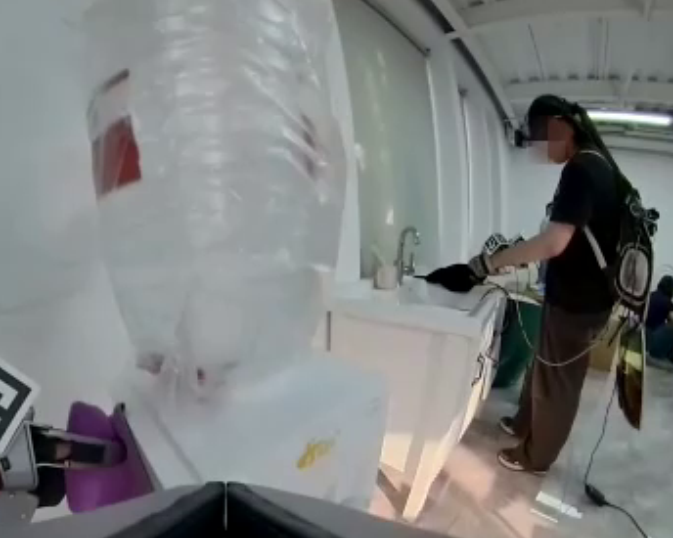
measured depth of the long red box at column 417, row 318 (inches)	not in frame
